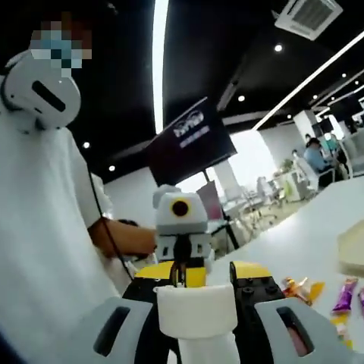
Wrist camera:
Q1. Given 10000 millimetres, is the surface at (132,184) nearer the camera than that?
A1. yep

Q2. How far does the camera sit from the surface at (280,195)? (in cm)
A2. approximately 380.5 centimetres

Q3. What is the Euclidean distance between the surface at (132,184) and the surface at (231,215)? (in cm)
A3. approximately 338.0 centimetres

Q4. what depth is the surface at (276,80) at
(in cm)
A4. approximately 284.9 centimetres

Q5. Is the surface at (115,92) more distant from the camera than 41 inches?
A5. yep

